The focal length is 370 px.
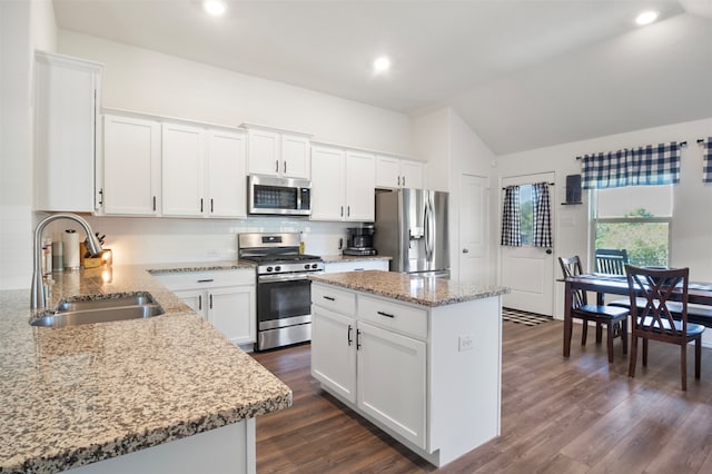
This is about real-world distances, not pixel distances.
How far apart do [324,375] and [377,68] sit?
3154 millimetres

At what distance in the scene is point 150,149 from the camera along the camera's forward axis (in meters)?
3.37

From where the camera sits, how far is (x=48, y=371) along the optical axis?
0.88 meters

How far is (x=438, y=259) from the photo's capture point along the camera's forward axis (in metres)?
4.89

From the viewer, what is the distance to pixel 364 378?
2.32m

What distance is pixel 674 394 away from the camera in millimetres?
2775

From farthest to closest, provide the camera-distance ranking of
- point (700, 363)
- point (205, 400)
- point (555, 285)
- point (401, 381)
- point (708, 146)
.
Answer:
point (555, 285), point (708, 146), point (700, 363), point (401, 381), point (205, 400)

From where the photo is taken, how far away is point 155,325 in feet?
4.22

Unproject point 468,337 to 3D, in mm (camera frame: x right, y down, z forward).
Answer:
(617, 550, 2033)

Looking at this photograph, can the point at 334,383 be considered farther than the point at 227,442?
Yes

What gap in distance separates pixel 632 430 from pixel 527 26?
3.14 metres

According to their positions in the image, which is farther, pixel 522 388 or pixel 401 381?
pixel 522 388

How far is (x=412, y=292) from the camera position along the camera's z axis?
206 cm

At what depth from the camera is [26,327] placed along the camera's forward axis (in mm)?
1257

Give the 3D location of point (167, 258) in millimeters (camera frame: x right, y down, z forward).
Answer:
(-1896, 218, 3744)

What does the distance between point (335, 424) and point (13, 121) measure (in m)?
2.57

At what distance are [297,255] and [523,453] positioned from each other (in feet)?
9.48

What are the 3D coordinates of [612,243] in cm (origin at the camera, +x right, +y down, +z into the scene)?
(319, 8, 464)

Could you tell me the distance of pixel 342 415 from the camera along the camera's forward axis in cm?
248

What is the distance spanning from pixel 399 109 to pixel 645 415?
4.46m

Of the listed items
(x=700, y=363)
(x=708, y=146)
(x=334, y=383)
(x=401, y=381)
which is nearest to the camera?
(x=401, y=381)

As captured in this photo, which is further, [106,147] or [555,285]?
[555,285]

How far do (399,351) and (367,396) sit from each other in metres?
0.47
